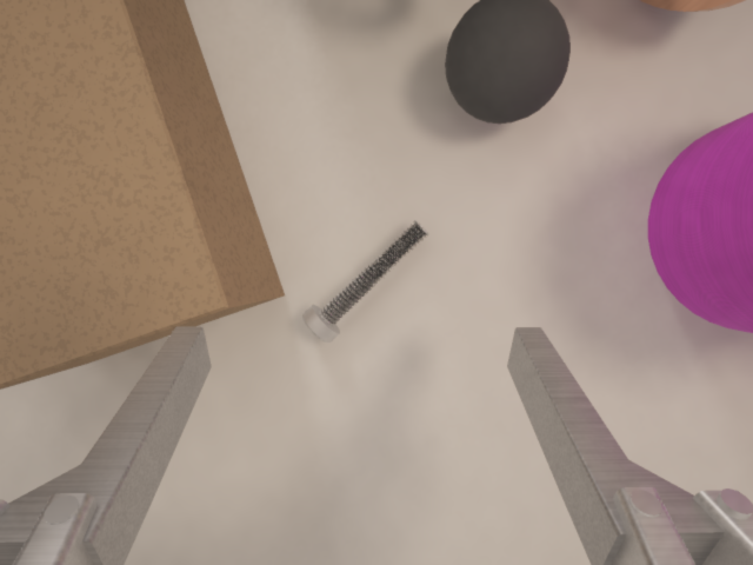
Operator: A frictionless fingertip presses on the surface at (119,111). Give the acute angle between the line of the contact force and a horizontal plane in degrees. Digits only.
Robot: 90
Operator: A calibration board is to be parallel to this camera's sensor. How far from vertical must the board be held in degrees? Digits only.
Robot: 85
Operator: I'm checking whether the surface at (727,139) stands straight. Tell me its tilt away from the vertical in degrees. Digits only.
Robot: 0
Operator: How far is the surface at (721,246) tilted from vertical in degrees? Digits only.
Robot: 0
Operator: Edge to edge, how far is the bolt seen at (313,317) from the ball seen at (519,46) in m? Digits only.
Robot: 0.040
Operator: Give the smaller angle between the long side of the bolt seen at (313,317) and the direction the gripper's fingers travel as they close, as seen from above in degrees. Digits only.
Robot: 44
